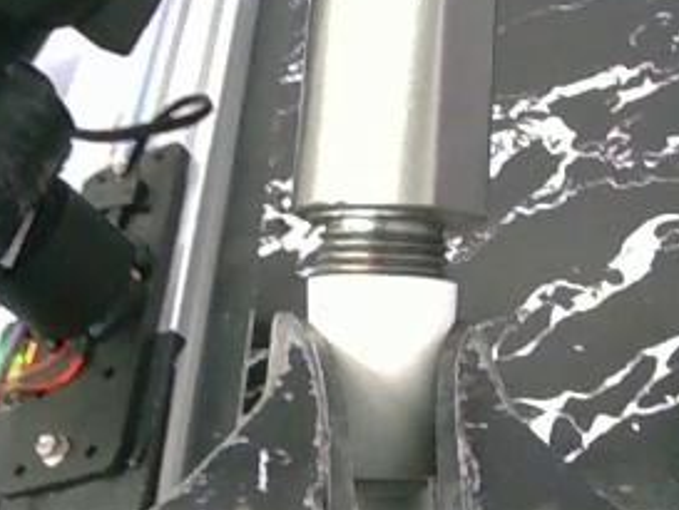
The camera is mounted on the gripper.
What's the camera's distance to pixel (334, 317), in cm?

Measured from the camera, pixel (334, 317) is 13.5 cm away.

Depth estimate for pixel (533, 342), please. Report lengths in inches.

The camera sees pixel (533, 342) at a depth of 14.3 in.

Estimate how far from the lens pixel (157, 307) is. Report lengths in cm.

Along the camera's viewing axis, pixel (157, 307) is 47.8 cm out.

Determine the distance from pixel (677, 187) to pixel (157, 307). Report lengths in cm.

The distance from pixel (677, 187) to pixel (157, 307) is 24.9 cm.

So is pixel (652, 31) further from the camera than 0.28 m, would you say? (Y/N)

Y.

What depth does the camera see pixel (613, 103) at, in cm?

Pixel (613, 103) lies at roughly 41.4 cm from the camera.

